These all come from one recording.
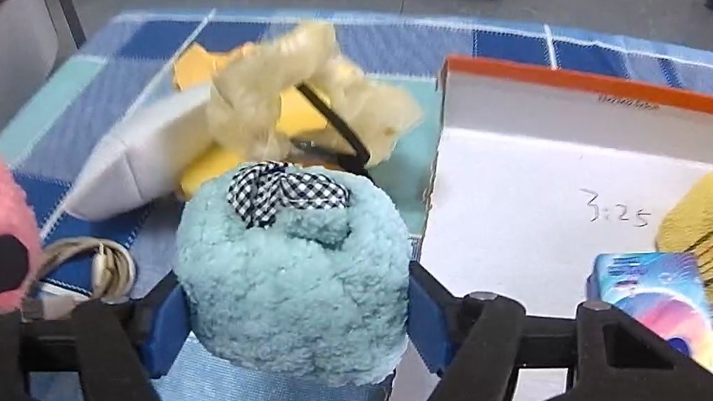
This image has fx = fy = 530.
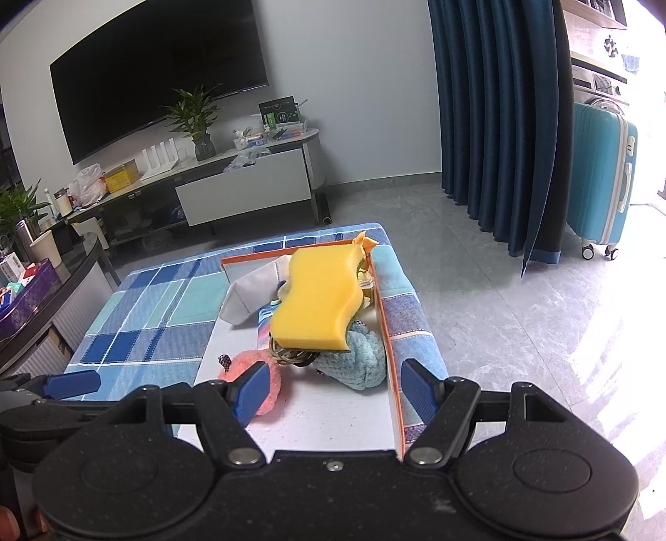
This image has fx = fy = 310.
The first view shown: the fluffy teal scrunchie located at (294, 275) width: 56 mm
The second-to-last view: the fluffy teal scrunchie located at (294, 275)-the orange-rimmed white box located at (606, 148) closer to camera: The fluffy teal scrunchie
